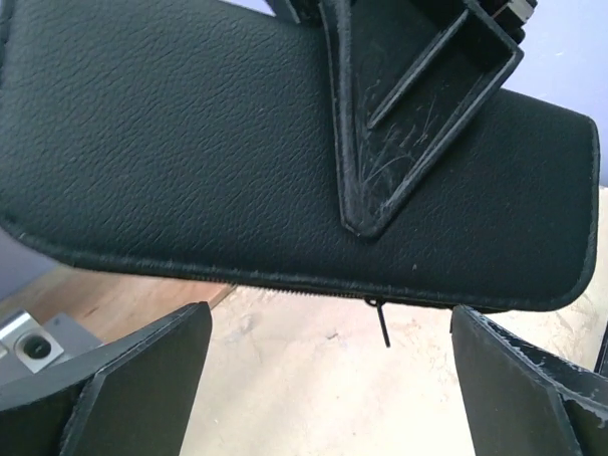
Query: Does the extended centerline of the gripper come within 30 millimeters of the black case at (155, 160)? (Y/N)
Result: N
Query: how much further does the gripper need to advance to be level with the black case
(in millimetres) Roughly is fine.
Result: 22 millimeters along the approach axis.
